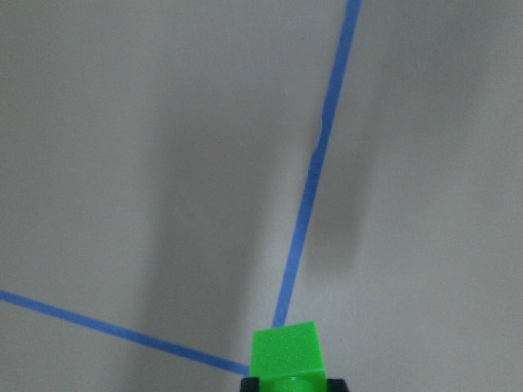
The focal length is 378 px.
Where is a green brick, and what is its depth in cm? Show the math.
Position in the image: (286, 353)
Edge pixels: (250, 368), (322, 356)
Size in the image = sqrt((322 - 250)^2 + (368 - 356)^2) = 73 px
Physical size: about 3.0 cm
Distance from the camera = focal length * physical size / size in the image = 378 * 3.0 / 73 = 15.5 cm
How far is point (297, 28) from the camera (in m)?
0.274
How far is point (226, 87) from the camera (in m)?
0.288
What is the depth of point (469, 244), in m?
0.279
